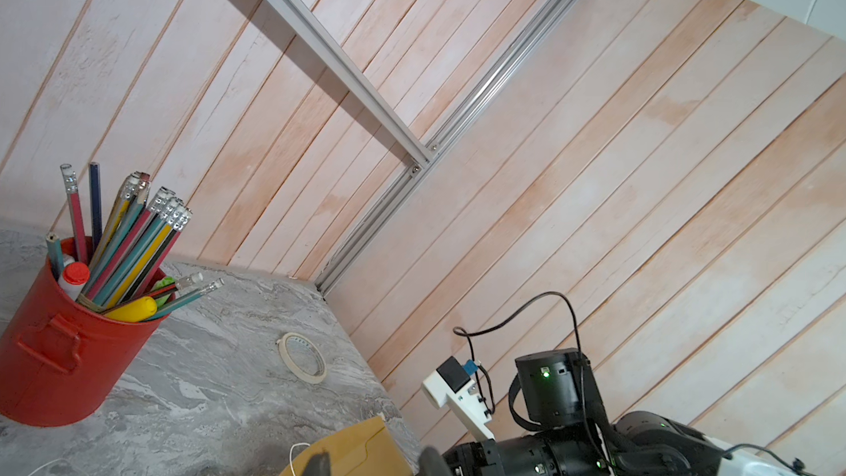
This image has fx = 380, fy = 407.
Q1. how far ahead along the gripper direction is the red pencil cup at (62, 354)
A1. Around 153 mm.

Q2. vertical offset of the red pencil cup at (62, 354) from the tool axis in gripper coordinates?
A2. Down: 102 mm.

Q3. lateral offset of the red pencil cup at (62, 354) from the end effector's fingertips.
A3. Left: 226 mm.

